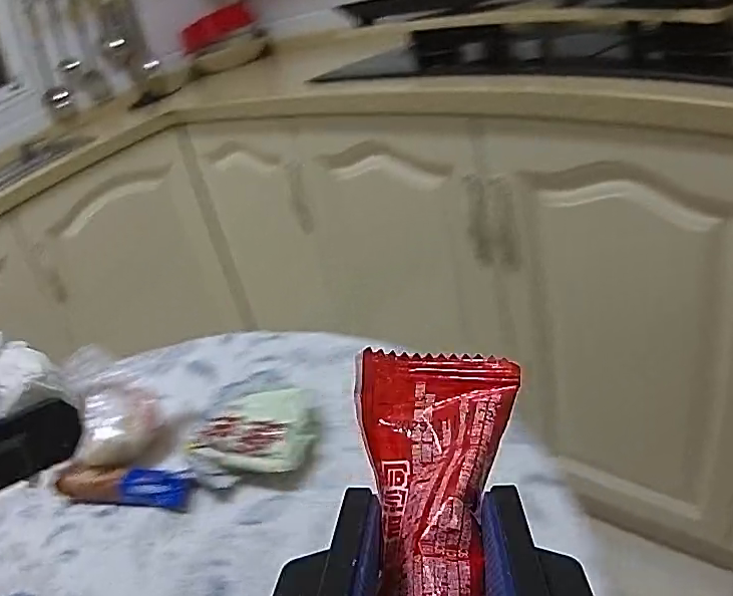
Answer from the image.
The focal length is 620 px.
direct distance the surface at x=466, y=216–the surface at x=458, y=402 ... 721 mm
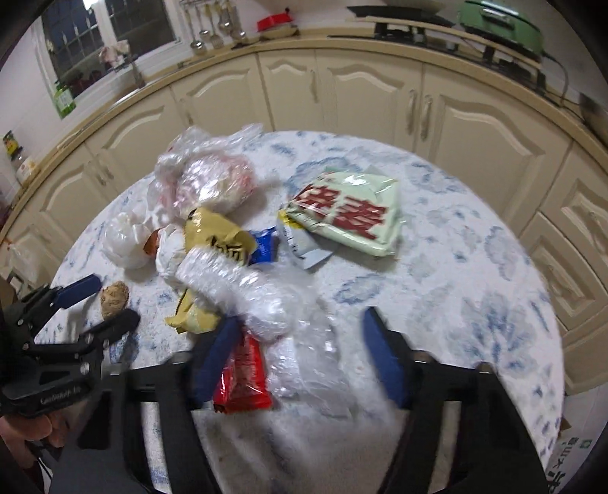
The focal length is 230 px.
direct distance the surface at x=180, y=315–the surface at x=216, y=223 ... 55 mm
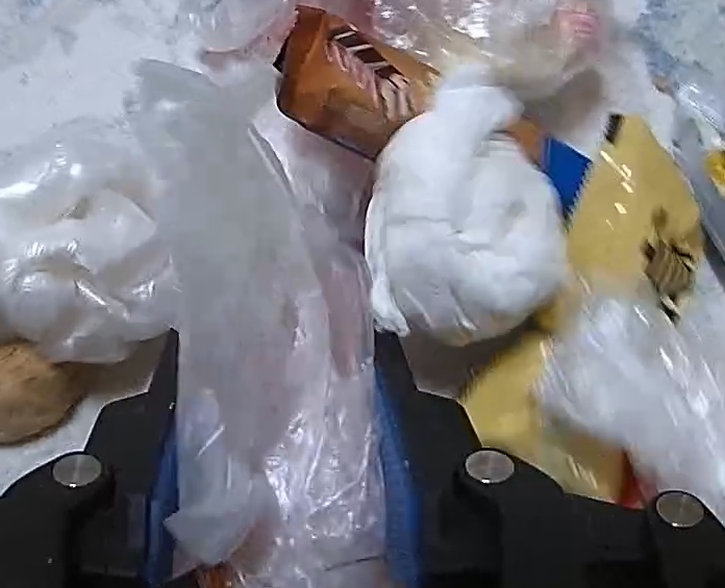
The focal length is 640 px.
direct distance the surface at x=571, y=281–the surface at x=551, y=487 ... 38 mm
